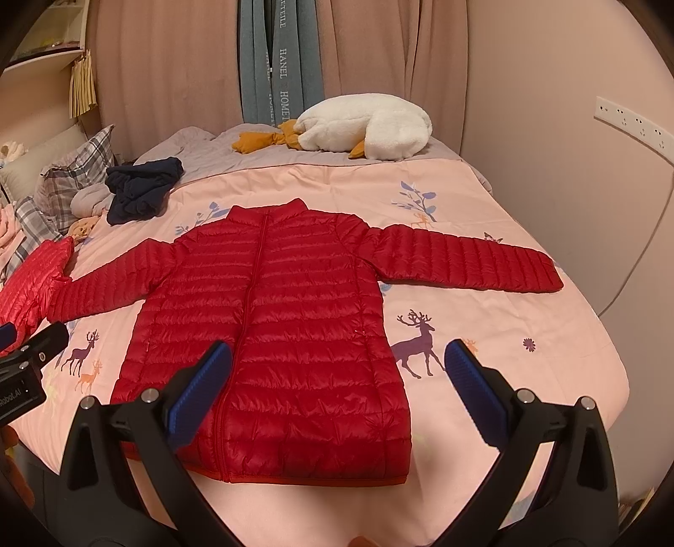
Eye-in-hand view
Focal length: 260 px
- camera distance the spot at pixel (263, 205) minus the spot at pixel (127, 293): 11.0in
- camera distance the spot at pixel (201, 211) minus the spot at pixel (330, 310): 12.6in
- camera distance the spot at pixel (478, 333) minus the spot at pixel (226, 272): -3.5in
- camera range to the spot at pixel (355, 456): 8.2in
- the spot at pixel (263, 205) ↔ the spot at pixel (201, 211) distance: 8.0in
